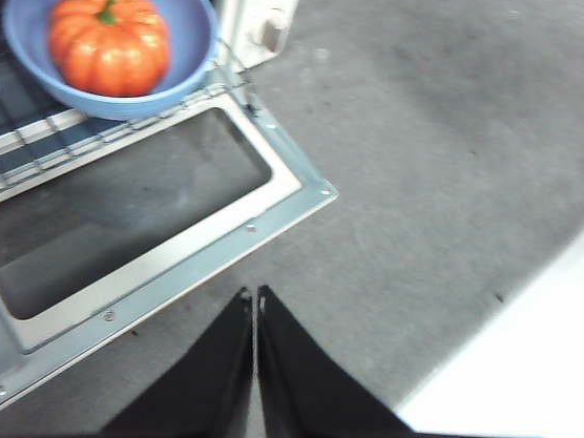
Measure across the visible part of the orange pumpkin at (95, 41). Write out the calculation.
Physical span ≈ 7.6 cm
Edges: (48, 41), (167, 41)
Span in pixels = 167 - 48 = 119 px
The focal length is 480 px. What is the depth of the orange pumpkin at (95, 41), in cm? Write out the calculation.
Depth = focal length × physical span / span in pixels = 480 × 7.6 / 119 = 30.7 cm
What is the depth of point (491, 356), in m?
0.409
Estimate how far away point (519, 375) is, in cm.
40.5
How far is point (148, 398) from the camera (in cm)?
7.6
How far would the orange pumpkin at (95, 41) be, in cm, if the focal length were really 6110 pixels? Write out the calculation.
Depth = focal length × physical span / span in pixels = 6110 × 7.6 / 119 = 390.2 cm
